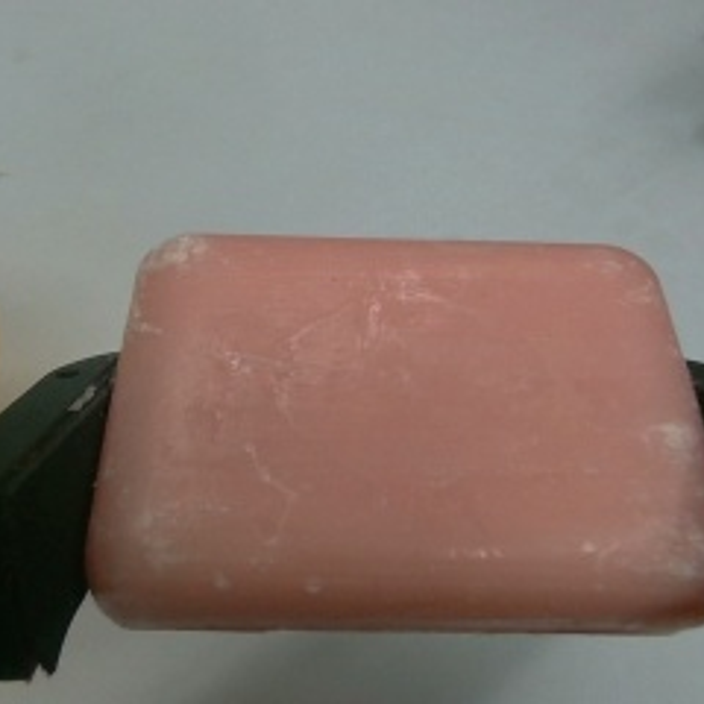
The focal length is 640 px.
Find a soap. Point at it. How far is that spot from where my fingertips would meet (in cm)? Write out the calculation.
Where the fingertips would meet: at (383, 394), depth: about 11.4 cm
Soap: at (409, 459), depth: about 7.3 cm
Ahead = object depth - fingertip depth = 7.3 - 11.4 = -4.1 cm
Right of the fingertips: about 0.0 cm
Down from the fingertips: about 0.5 cm
Straight-line distance = sqrt(ahead^2 + right^2 + down^2) = sqrt((-4.1)^2 + 0.0^2 + 0.5^2) = 4.1 cm
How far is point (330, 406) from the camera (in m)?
0.07
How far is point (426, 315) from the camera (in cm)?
8.1
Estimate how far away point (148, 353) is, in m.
0.08
